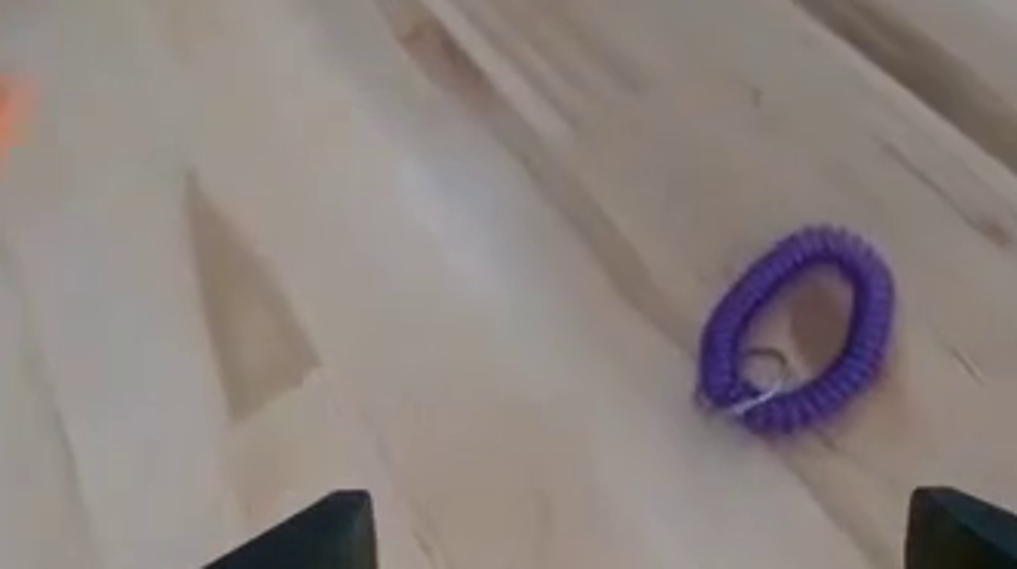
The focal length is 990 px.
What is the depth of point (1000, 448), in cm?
22.3
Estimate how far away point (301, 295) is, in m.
0.309
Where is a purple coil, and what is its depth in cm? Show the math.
Location: (776, 414)
Opposite edges: (724, 412), (878, 258)
Apparent size = √((878 − 724)² + (412 − 258)²) = 218 px
True size ≈ 5.5 cm
Depth = focal length × true size ÷ apparent size = 990 × 5.5 ÷ 218 = 25.0 cm
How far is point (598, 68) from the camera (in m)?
0.317
